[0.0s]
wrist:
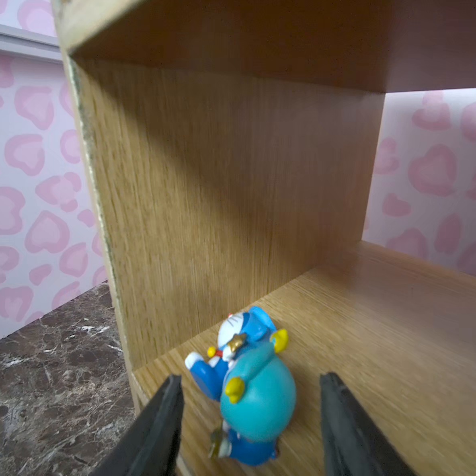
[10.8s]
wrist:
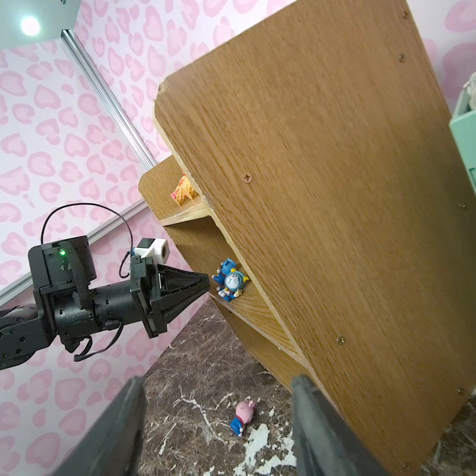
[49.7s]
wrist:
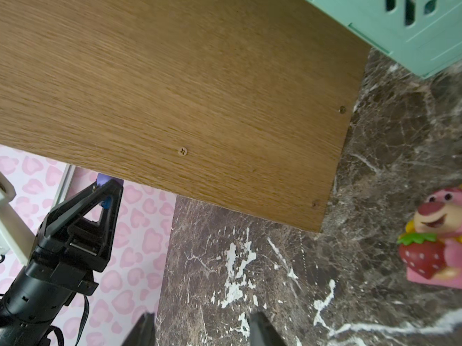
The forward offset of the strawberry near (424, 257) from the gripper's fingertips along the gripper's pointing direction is 3.9 centimetres.
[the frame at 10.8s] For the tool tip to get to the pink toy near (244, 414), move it 4.0 centimetres to the right, 33.1 centimetres down and 19.9 centimetres forward.
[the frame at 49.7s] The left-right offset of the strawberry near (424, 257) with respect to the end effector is 12.4 centimetres to the right.
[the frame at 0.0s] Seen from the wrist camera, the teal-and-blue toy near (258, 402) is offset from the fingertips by 0.2 centimetres to the right.
